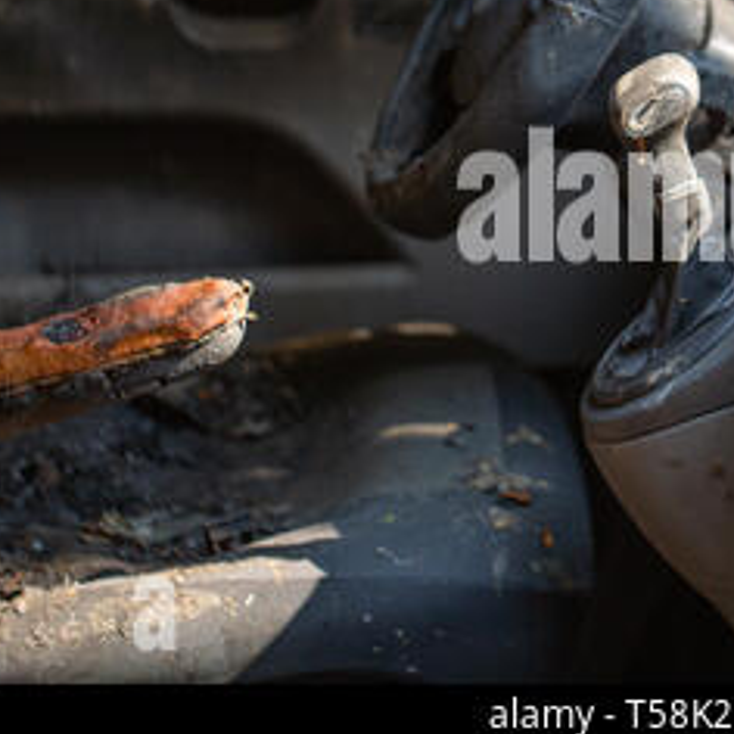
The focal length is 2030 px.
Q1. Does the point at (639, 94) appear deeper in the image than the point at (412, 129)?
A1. No.

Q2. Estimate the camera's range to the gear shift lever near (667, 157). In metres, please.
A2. 1.38 meters.

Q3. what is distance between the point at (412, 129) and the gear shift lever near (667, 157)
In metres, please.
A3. 0.38 meters.

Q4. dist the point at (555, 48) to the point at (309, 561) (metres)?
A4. 0.42 meters.

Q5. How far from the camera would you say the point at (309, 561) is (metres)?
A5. 1.51 meters.

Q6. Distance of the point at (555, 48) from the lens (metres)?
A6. 1.43 meters.

